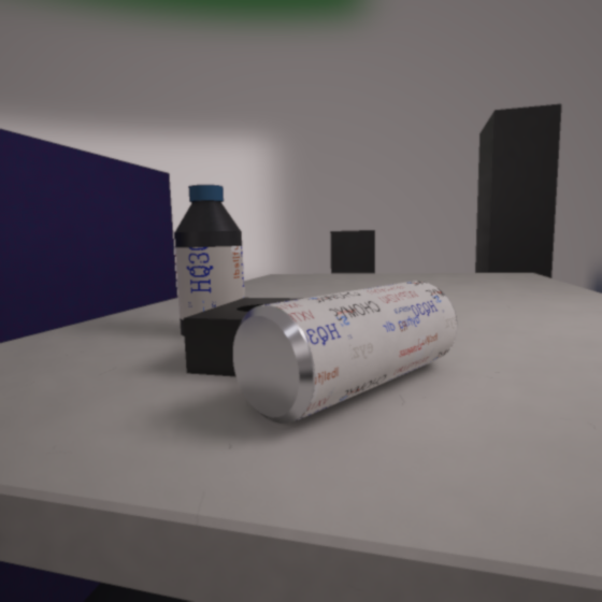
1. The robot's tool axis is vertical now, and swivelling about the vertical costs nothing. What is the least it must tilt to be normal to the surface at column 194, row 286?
Around 90°
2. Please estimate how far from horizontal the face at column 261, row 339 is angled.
Around 90°
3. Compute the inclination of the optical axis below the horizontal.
Around 8°
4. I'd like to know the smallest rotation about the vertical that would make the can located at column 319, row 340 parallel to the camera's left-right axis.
Around 45°
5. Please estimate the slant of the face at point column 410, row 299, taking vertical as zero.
Around 51°
